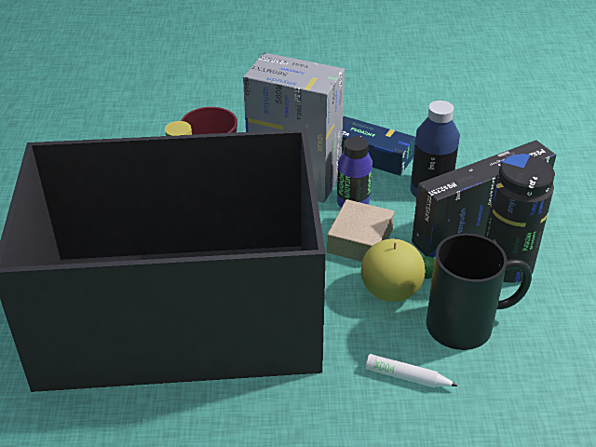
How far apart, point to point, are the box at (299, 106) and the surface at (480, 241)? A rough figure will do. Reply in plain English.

Just about 0.28 metres.

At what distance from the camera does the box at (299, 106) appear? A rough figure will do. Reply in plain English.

1.02 metres, roughly.

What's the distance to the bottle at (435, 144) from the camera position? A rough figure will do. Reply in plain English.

About 1.04 metres from the camera.

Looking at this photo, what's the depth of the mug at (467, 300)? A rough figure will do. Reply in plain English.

Around 0.86 metres.

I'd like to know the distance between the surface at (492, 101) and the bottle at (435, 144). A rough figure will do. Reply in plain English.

The distance is about 0.28 metres.

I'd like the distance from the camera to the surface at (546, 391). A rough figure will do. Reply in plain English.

0.87 metres.

